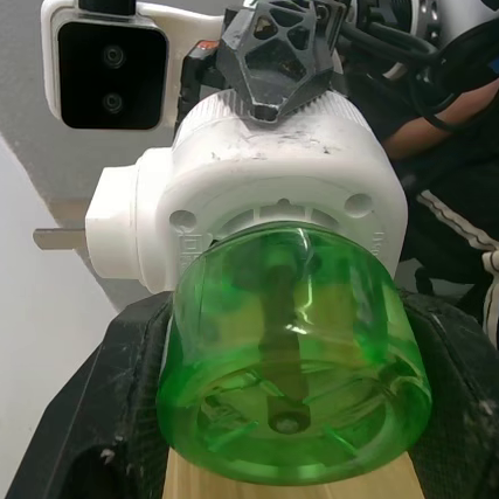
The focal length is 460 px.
More than 20 millimeters wide: is that true of the green bottle at (x=293, y=382)?
yes
Depth of the green bottle at (x=293, y=382) from the viewer? Use mm.
67
